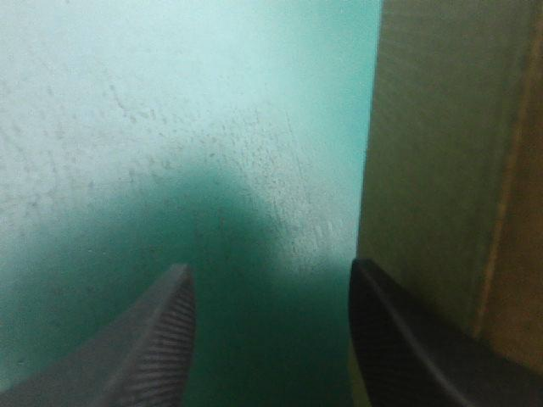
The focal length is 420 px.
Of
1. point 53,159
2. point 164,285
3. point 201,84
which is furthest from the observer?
point 201,84

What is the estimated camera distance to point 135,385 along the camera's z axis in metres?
0.071

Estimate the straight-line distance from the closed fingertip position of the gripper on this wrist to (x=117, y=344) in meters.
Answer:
0.052

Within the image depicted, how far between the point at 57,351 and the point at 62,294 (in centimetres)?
3.4

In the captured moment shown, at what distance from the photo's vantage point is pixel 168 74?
392 millimetres

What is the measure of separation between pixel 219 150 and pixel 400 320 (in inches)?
12.83

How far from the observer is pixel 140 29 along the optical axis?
38.6cm

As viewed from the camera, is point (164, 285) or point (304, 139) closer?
point (164, 285)

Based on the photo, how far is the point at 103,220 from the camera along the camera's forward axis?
310 millimetres

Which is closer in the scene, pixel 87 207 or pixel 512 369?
pixel 512 369

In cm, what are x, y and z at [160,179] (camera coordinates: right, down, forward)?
(-9.0, -0.3, 35.2)

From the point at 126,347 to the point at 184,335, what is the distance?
31 millimetres

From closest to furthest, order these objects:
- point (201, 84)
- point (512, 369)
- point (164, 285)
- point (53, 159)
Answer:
point (512, 369) < point (164, 285) < point (53, 159) < point (201, 84)

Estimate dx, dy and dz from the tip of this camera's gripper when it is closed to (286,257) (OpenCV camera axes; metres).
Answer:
(0.016, 0.040, 0.279)

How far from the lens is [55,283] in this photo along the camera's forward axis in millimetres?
275

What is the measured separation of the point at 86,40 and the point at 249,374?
0.303m

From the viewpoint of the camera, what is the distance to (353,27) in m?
0.593

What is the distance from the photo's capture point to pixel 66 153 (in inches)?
12.24

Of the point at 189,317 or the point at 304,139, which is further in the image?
the point at 304,139

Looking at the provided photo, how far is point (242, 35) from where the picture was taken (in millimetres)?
458

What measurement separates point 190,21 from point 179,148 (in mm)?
141

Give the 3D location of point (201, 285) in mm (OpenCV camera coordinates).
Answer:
(-54, 83, 338)

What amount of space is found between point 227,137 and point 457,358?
350mm

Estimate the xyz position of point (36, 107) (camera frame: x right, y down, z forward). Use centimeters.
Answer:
(-16.8, -5.5, 30.6)

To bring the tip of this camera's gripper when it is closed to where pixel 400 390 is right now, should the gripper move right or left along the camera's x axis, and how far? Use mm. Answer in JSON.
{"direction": "right", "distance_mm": 24}

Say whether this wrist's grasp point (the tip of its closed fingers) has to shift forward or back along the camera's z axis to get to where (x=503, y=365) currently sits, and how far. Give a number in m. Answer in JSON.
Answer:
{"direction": "back", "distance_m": 0.052}

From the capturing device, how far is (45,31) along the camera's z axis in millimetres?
326
